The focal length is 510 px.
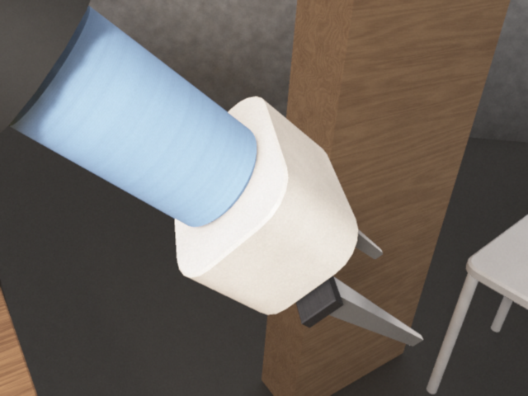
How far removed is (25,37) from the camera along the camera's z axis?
0.428ft

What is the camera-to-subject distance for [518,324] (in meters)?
1.701

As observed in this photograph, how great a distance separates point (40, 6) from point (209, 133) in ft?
0.211

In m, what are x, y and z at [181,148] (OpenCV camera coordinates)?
(-0.027, -0.016, 0.168)

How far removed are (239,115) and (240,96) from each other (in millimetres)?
2800

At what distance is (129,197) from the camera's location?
221.0cm

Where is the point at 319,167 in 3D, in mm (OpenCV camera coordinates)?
(23, -12, 211)

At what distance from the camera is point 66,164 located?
2.419m

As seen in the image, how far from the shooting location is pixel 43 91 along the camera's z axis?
144 mm

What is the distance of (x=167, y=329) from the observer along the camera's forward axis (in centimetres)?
158.3

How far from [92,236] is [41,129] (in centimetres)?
190.9

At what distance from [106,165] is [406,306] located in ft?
4.479

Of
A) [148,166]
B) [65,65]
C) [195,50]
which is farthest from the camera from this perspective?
[195,50]

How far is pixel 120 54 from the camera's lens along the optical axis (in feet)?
0.509

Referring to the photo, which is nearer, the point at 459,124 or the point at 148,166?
the point at 148,166

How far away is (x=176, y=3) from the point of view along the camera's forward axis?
271.0 centimetres

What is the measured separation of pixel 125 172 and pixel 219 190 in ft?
0.109

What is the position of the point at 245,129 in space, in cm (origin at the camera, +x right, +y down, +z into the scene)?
(-0.7, -2.6, 19.3)

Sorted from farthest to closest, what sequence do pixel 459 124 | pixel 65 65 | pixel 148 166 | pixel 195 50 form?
pixel 195 50 → pixel 459 124 → pixel 148 166 → pixel 65 65

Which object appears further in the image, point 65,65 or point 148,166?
point 148,166

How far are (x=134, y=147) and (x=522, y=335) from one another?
1.803m

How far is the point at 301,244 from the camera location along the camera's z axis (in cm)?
18.3

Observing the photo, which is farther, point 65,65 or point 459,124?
point 459,124
